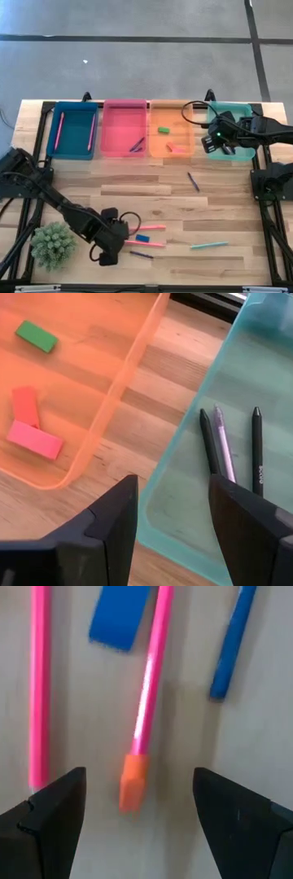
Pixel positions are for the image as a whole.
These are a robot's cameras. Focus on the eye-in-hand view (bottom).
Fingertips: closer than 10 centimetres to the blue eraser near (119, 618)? Yes
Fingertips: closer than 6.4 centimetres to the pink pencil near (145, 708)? Yes
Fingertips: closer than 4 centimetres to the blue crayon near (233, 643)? No
